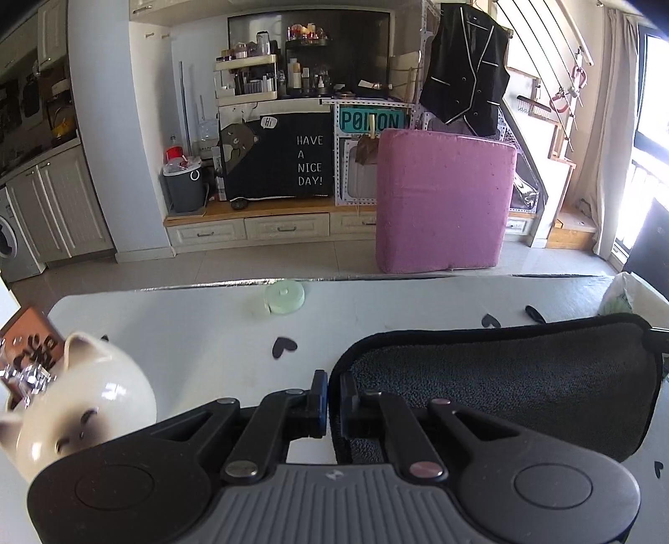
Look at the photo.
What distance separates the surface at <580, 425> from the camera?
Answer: 22.6 centimeters
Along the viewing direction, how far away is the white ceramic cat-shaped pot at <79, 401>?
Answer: 17.0 centimeters
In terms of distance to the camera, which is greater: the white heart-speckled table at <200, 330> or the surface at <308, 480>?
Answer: the white heart-speckled table at <200, 330>
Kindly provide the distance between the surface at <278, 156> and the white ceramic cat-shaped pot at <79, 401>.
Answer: 159.4 centimeters
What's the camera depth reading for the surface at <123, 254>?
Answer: 170.2 centimeters
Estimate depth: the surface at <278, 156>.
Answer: 150.7 centimeters
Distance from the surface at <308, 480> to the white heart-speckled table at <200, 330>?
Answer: 33.0 centimeters
